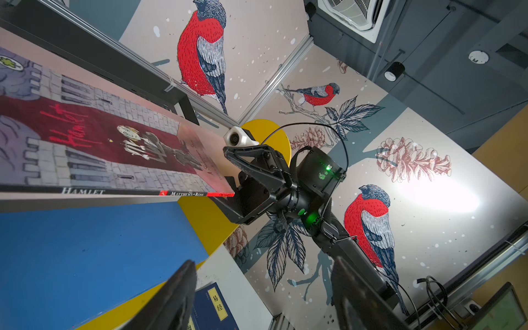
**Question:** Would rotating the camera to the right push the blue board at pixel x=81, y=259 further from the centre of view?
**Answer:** Yes

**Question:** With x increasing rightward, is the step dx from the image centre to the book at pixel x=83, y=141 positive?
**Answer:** No

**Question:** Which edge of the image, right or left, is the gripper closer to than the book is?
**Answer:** Right

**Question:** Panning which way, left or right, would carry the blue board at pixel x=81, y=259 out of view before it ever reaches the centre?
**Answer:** Right

